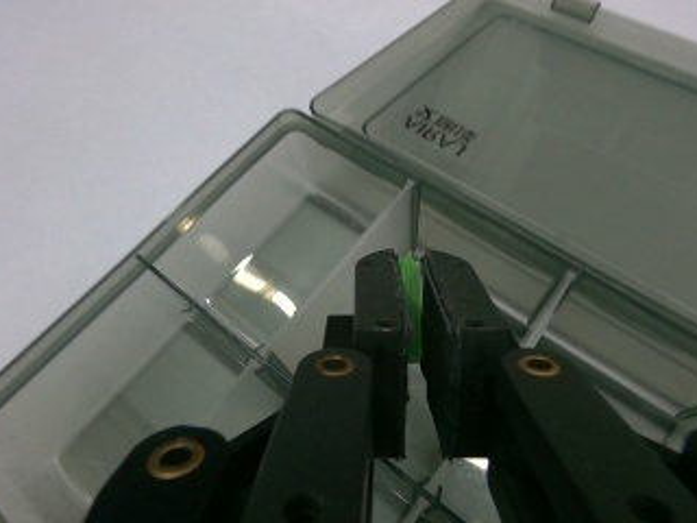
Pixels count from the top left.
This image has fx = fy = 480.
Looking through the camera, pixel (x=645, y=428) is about five inches away.
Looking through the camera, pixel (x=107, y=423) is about six inches away.
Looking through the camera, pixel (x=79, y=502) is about six inches away.
